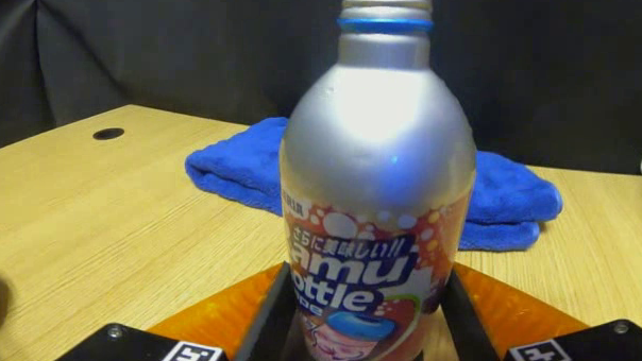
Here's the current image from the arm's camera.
Q: depth from camera for pixel column 630, row 234
A: 22.8 cm
Q: Tell me whether pixel column 382, row 213 is closer to the camera than pixel column 185, row 61.
A: yes
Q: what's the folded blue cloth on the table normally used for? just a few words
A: wiping or drying things
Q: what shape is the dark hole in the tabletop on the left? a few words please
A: round, looks oval from this angle
Q: Which one is more distant from the lens: the folded blue towel at pixel column 507, row 191 or pixel column 102, row 11?
A: pixel column 102, row 11
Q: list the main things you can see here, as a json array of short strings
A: ["silver bottle", "blue towel", "wooden table", "black backdrop", "orange and black gripper fingers"]
Q: Which sits in front relative to the camera, the silver bottle at pixel column 377, row 188 or the pale wood tabletop at pixel column 107, row 228?
A: the silver bottle
